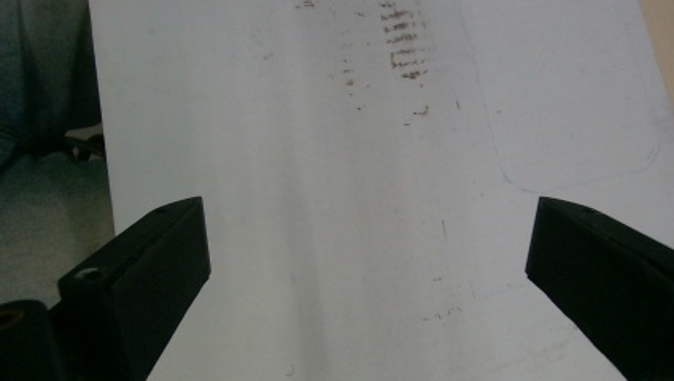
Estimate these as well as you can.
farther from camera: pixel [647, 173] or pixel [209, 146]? Pixel [647, 173] sits farther back.
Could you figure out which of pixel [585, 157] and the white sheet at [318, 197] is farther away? Pixel [585, 157] lies farther out.
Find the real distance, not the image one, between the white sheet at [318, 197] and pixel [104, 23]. roughly 20.4 cm
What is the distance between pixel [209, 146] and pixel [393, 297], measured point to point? About 17.7 cm, straight-line.
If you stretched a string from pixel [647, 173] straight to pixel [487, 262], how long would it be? They're about 18.8 cm apart.
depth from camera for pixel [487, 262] That's 27.8 cm.
